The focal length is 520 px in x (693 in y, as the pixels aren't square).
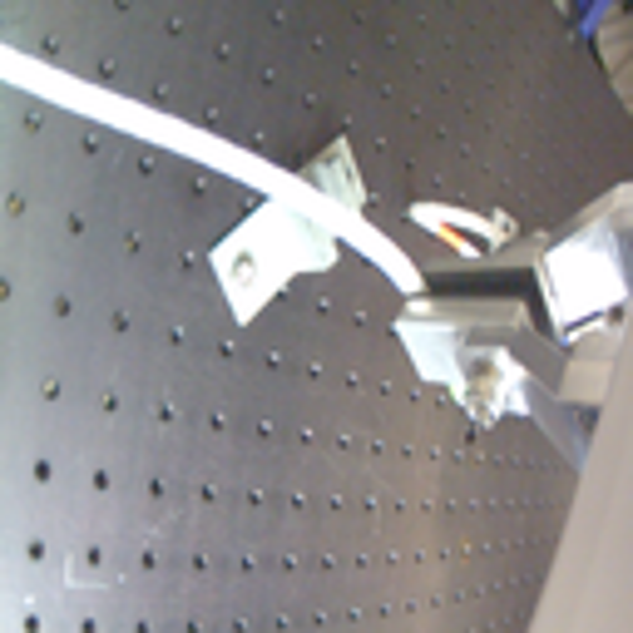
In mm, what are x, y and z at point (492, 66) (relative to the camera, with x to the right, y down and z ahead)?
(131, -136, 347)

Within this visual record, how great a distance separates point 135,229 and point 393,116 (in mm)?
157

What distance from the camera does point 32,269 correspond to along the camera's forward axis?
177 mm

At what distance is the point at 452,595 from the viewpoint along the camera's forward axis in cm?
32.9

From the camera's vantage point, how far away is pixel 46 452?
0.595ft

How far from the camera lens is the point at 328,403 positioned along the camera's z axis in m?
0.262

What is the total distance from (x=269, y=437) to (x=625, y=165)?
0.495 meters

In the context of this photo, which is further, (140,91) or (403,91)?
(403,91)

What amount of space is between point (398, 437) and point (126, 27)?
0.214m

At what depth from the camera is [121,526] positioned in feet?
0.652

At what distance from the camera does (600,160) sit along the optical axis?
467 mm

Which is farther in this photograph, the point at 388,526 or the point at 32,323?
the point at 388,526

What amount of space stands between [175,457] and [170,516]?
0.020m

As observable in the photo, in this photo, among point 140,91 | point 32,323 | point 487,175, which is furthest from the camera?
point 487,175

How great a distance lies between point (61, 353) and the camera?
0.185 meters

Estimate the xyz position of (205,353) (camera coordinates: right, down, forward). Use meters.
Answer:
(-0.046, 0.012, 0.221)

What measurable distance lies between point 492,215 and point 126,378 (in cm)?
25.7

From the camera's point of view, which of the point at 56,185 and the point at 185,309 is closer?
the point at 56,185

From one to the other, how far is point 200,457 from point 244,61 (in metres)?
0.137

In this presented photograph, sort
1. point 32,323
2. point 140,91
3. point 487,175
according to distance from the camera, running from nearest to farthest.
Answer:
1. point 32,323
2. point 140,91
3. point 487,175

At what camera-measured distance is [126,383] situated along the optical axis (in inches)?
7.90

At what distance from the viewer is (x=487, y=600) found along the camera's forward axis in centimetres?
35.5

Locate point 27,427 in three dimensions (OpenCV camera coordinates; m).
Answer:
(-0.108, 0.032, 0.177)
